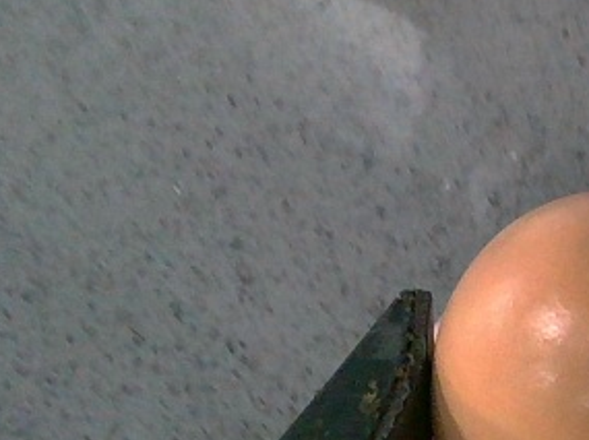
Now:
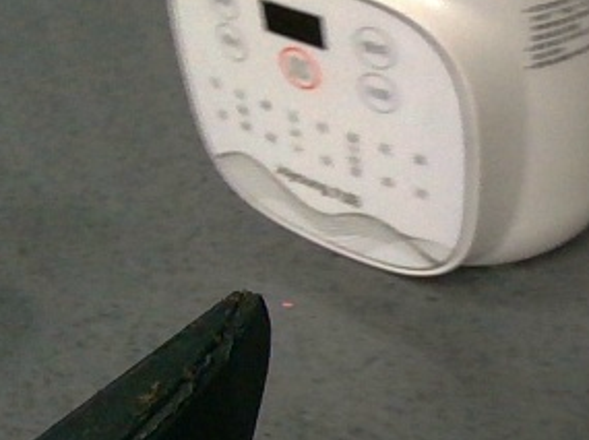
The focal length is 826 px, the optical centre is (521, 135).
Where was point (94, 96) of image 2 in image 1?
out of view
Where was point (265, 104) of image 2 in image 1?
out of view
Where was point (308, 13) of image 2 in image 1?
out of view
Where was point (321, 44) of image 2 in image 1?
out of view
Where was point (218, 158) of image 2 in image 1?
out of view
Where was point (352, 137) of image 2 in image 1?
out of view
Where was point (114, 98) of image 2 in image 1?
out of view
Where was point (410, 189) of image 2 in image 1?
out of view
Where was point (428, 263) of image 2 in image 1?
out of view
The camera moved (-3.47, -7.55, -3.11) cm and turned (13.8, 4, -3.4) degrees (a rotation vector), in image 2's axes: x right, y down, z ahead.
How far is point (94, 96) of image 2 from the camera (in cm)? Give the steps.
Same point in image 1: out of view, so can't triangulate
Depth ≈ 51.6 cm
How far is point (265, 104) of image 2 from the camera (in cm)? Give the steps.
Same point in image 1: out of view, so can't triangulate
Depth ≈ 34.3 cm
